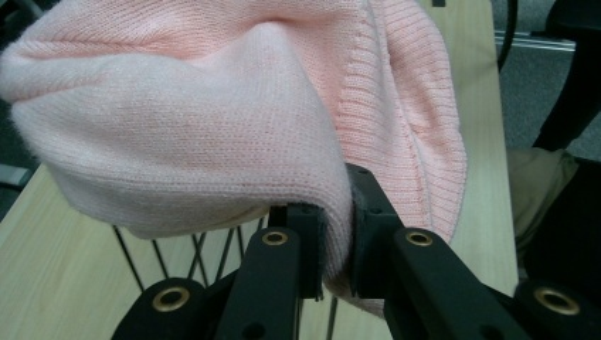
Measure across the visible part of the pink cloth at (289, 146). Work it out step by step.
True size ≈ 16.1 cm
Endpoints: (30, 146), (462, 146)
Size in the image = 462 - 30 = 432 px
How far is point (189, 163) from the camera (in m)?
0.08
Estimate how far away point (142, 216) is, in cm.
9.3
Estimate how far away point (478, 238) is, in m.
0.34
